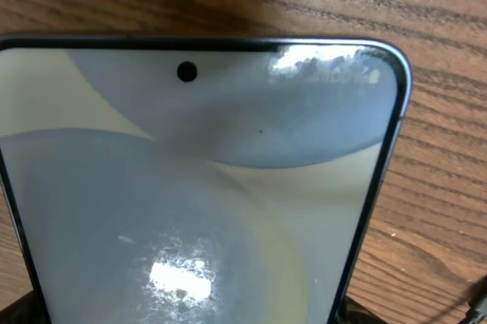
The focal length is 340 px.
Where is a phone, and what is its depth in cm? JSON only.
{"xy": [192, 149], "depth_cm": 6.4}
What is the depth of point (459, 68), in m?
0.11
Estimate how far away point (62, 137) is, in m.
0.07
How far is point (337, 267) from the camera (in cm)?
7.7
